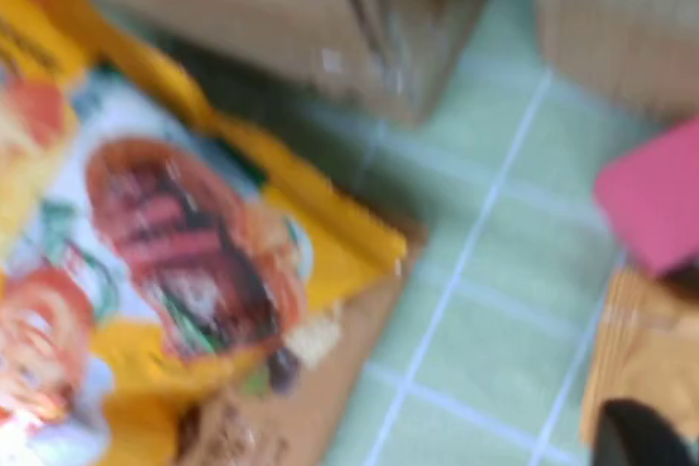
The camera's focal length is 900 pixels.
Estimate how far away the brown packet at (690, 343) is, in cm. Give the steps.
Real size ≈ 4.4 cm
Opposite edges: (690, 293), (690, 436)
Size in pixels = 436 - 293 = 143 px
Depth = focal length * real size / size in pixels = 900 * 4.4 / 143 = 27.7 cm
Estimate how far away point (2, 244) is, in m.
0.267
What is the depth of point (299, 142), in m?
0.348
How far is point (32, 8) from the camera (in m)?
0.294
